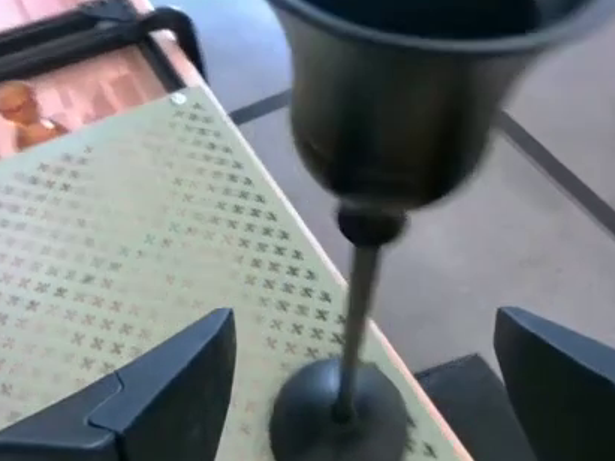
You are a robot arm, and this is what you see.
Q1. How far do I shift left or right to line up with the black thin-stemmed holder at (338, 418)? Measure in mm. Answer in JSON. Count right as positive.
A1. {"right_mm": -6}

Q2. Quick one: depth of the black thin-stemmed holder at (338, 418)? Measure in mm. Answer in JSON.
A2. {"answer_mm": 215}

